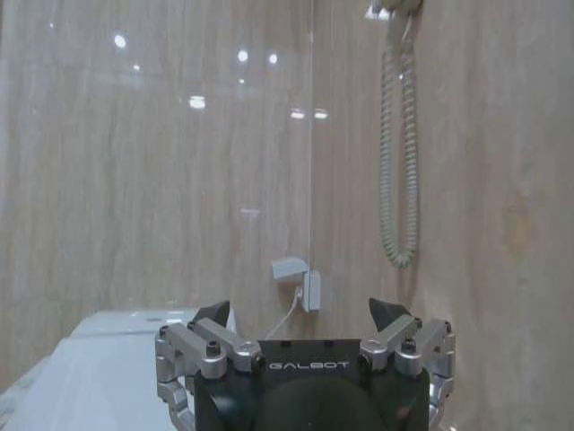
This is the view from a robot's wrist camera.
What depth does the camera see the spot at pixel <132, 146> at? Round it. Roughly 93 cm.
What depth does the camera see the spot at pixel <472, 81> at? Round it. Roughly 32 cm.
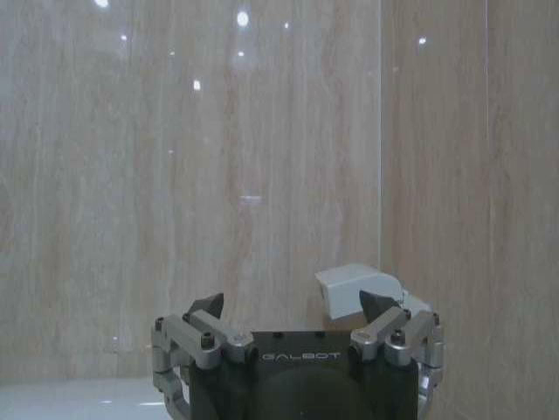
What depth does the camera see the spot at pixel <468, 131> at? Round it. Roughly 35 cm.
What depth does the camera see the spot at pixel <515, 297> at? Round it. Roughly 29 cm.
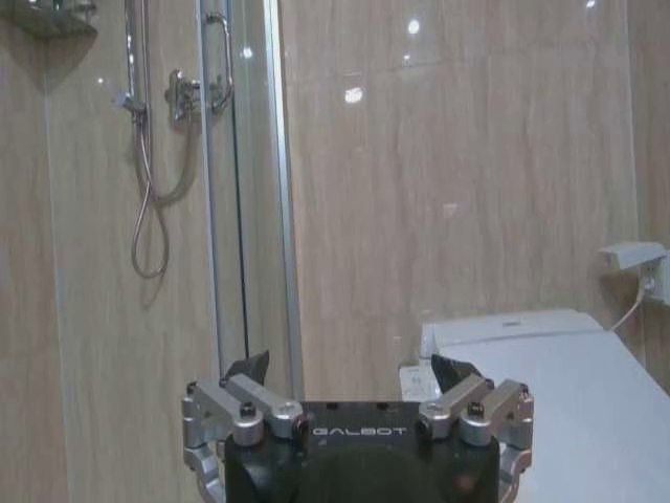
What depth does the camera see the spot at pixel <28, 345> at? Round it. Roughly 100 cm.
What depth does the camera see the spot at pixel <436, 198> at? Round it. Roughly 100 cm.
